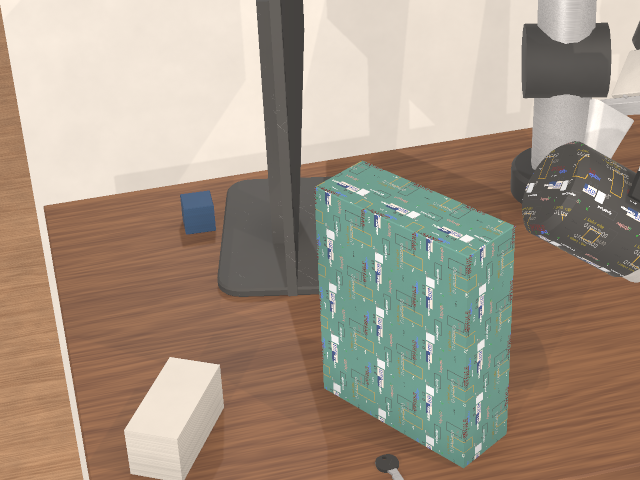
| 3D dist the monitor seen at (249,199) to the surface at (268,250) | 0.107 metres |
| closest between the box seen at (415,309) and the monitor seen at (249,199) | the box |
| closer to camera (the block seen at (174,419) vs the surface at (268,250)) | the block seen at (174,419) |
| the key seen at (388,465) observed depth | 1.169 metres |
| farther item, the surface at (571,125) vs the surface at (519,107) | the surface at (519,107) |
